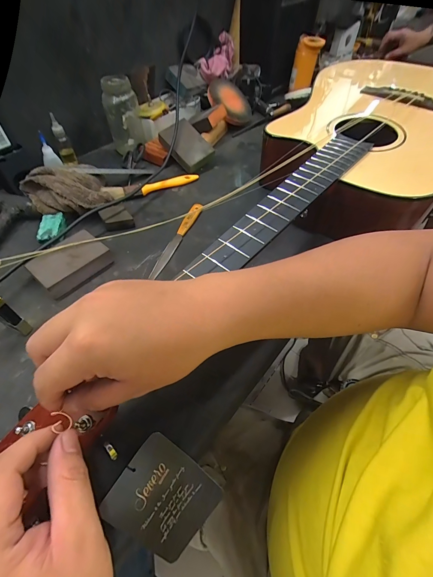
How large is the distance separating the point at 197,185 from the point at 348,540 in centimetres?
54.3

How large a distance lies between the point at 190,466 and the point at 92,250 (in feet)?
1.01

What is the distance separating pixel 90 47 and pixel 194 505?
2.444 feet

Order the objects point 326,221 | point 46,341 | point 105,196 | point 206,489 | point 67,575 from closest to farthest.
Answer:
point 67,575 → point 46,341 → point 206,489 → point 326,221 → point 105,196

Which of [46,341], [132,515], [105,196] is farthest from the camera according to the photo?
[105,196]

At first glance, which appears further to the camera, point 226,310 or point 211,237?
point 211,237

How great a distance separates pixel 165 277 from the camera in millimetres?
412

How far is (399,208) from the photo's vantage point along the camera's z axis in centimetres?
37.7

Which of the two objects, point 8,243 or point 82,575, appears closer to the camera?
point 82,575

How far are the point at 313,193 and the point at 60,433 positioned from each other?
14.62 inches

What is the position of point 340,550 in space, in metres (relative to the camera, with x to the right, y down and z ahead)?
(0.092, 0.195, 0.205)

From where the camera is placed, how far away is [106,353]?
0.17m

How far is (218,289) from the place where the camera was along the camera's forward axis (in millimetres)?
219

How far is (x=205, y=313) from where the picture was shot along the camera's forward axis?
0.684ft

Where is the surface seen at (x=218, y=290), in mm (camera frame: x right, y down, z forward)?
(2, 2, 219)

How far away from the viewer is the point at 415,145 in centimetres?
50.9

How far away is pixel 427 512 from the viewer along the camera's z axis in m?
0.18

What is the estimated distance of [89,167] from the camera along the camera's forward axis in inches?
20.26

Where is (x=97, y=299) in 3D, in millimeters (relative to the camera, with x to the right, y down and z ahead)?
(-82, 8, 191)

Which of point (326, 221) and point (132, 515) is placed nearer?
point (132, 515)

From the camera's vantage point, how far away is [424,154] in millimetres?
528

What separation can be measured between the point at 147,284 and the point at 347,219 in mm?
337

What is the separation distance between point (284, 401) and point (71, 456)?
95.9cm
